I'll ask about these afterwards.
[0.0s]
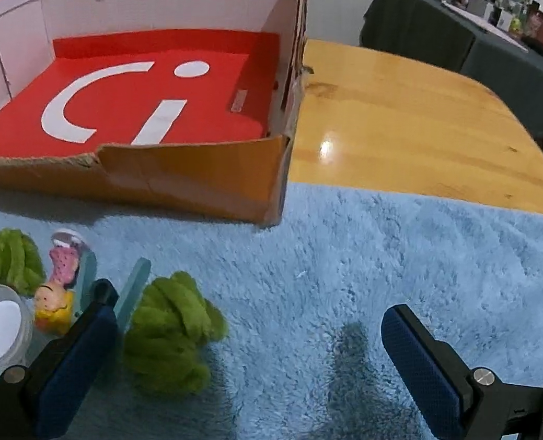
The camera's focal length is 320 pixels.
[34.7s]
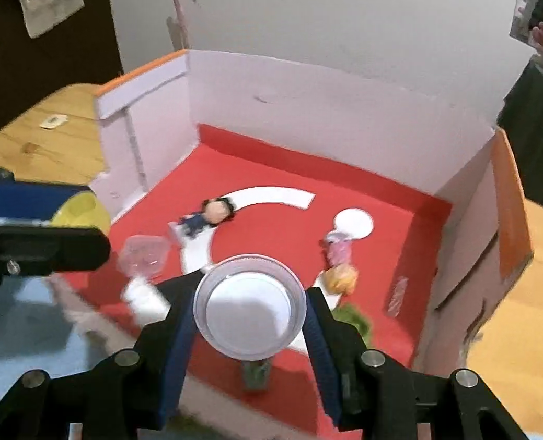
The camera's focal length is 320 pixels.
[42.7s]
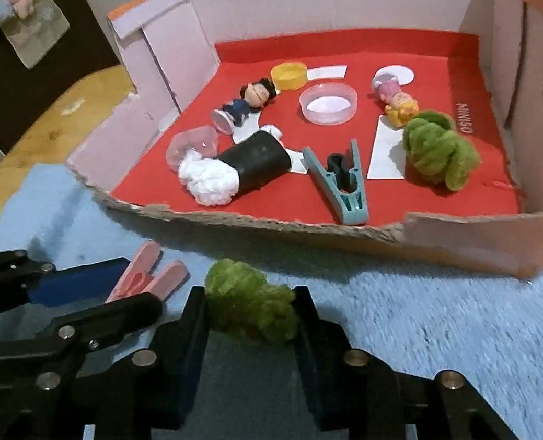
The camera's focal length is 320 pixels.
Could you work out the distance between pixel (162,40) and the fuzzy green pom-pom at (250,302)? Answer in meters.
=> around 0.234 metres
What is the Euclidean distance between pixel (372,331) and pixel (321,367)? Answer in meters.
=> around 0.051 metres
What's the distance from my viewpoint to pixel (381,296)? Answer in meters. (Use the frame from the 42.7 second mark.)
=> around 0.127 metres
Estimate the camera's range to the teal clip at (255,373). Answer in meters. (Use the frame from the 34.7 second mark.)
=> around 0.156 metres
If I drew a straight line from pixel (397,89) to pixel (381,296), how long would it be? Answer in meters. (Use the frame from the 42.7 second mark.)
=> around 0.136 metres
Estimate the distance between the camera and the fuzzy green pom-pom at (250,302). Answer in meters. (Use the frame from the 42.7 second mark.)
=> around 0.105 metres
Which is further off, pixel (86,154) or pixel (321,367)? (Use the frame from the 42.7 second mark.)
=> pixel (86,154)
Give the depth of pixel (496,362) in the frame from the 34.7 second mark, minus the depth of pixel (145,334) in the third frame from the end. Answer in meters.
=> 0.066 metres
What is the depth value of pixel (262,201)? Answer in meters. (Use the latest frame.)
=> around 0.170 metres
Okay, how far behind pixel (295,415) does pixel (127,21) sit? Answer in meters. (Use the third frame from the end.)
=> around 0.171 metres
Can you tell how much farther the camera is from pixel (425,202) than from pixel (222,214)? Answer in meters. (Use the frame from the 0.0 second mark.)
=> around 0.026 metres
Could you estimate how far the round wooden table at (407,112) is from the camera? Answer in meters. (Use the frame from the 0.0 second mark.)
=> around 0.258 metres
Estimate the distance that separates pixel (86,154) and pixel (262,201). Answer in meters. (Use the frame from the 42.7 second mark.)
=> around 0.126 metres
